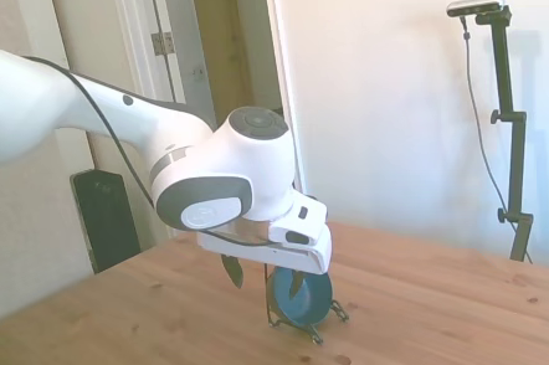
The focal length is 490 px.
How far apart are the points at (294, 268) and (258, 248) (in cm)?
6.4
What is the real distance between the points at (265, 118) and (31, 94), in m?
0.239
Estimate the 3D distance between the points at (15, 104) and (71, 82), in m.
0.099
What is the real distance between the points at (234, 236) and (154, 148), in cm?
18.4
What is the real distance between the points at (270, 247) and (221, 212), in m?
0.150
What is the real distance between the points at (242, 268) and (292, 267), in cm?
11.0
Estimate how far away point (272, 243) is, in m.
0.690
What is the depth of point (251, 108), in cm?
58.7
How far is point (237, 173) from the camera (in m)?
0.562
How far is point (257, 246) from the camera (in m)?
0.697
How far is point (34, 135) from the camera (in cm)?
44.2
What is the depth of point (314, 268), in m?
0.699
